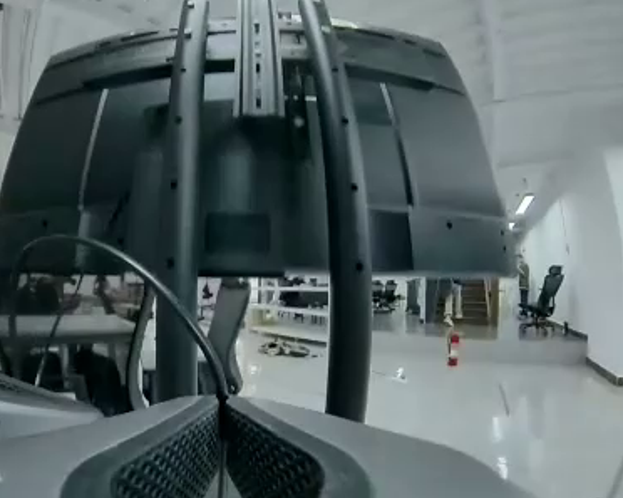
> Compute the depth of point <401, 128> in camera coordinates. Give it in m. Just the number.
0.506
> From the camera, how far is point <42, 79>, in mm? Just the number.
355
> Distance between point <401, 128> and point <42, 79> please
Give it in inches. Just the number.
35.3
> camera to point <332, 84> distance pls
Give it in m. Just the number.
0.333
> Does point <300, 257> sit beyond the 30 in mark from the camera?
Nope.
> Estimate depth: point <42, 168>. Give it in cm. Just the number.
31.6
